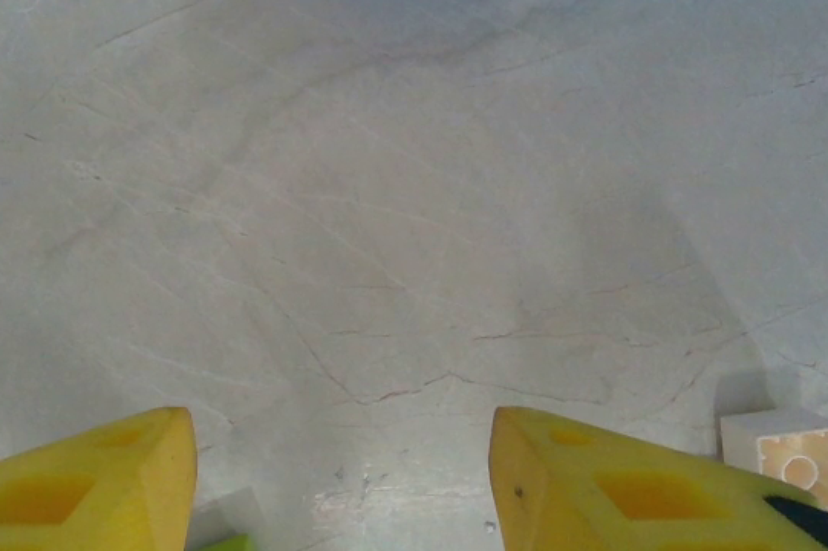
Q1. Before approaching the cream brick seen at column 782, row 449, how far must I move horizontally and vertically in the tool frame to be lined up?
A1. 15.6 cm right, then 9.4 cm down

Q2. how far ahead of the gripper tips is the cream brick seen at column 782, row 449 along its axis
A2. About 8.3 cm

